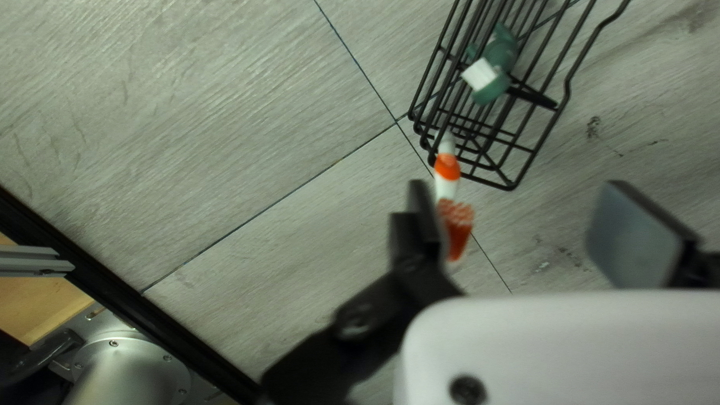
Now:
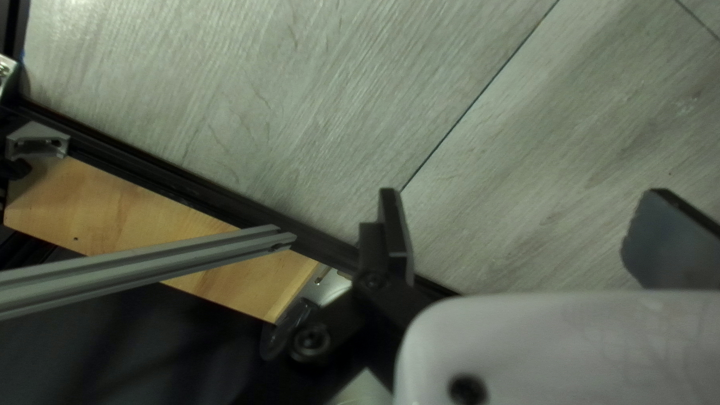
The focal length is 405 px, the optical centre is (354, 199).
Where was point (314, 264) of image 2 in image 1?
[90, 299]
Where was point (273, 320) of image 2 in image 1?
[30, 343]
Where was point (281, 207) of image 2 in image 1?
[72, 234]
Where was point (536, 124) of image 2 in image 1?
[323, 237]
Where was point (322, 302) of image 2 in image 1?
[89, 338]
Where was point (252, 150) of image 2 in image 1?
[55, 172]
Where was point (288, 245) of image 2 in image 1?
[62, 274]
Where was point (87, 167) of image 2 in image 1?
out of view
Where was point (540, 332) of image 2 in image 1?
on the gripper
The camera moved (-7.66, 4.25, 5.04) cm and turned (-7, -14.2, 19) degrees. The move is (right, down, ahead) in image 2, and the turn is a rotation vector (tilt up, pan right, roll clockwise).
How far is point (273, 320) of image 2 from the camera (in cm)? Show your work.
In image 1: (30, 343)
Lens distortion: small
Without the rotation = (30, 343) rotated by (7, 14.2, -19) degrees = (221, 341)
Disparity in x = 221 − 273 = -52 px
Pixels from centre = 221 − 354 = -133 px
Depth = (focal length × move right − pixels from centre × move ahead) ÷ disparity = (405 × (-7.66) − (-133) × 5.04) ÷ (-52) = (-3102.3 − (-670.32)) ÷ (-52) = -2431.98 ÷ (-52) = 46.8 cm
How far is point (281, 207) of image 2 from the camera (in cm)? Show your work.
In image 1: (72, 234)
Lens distortion: small
Without the rotation = (72, 234) rotated by (7, 14.2, -19) degrees = (217, 247)
Disparity in x = 217 − 281 = -64 px
Pixels from centre = 217 − 354 = -137 px
Depth = (focal length × move right − pixels from centre × move ahead) ÷ disparity = (405 × (-7.66) − (-137) × 5.04) ÷ (-64) = (-3102.3 − (-690.48)) ÷ (-64) = -2411.82 ÷ (-64) = 37.7 cm
